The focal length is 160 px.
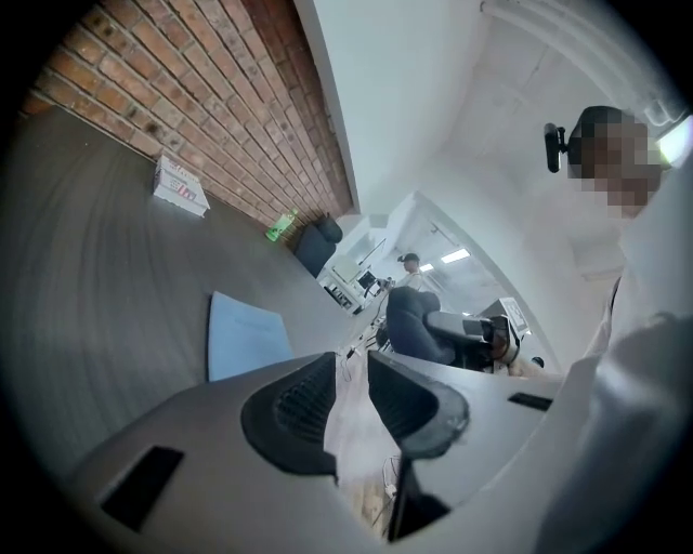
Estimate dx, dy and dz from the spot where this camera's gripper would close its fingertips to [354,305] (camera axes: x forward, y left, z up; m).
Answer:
(1.622, -0.059, -0.303)

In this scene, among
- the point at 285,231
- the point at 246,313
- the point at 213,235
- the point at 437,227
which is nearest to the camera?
the point at 246,313

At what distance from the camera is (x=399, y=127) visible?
86.7 centimetres

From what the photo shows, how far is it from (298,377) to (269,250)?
0.700 metres

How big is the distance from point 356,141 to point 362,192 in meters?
0.518

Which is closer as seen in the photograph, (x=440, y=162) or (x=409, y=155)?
(x=409, y=155)

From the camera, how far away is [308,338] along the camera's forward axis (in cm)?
38.9

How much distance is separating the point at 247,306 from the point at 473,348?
1.250 ft

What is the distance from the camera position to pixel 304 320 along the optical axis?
0.450 meters

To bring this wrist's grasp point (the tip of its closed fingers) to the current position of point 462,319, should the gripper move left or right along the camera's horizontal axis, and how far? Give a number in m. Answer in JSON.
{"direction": "right", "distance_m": 0.135}

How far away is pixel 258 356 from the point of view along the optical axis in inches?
8.47

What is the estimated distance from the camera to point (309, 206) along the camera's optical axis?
1.145 meters

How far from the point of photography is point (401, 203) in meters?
1.587

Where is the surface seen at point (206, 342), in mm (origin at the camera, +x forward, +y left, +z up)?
(167, 188, -93)

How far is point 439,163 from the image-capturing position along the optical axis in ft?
5.436

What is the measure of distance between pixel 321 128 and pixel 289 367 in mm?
1012

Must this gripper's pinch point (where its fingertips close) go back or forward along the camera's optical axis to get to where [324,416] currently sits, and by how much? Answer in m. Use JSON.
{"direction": "back", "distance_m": 0.026}

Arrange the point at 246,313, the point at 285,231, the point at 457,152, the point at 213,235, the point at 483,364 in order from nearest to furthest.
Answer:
the point at 483,364
the point at 246,313
the point at 213,235
the point at 285,231
the point at 457,152

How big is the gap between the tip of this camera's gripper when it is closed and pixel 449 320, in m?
0.133

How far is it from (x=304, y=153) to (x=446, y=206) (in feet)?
5.240

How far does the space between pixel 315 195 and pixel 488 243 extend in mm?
1881

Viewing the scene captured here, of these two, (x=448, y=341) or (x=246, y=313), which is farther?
(x=246, y=313)

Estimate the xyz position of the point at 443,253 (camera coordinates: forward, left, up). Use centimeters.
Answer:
(393.1, -248.1, 49.1)

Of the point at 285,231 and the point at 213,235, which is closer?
the point at 213,235

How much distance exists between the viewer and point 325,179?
3.415 feet

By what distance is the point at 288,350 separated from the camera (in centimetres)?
28.3

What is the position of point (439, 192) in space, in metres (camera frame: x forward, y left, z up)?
(1.638, -1.041, 0.926)
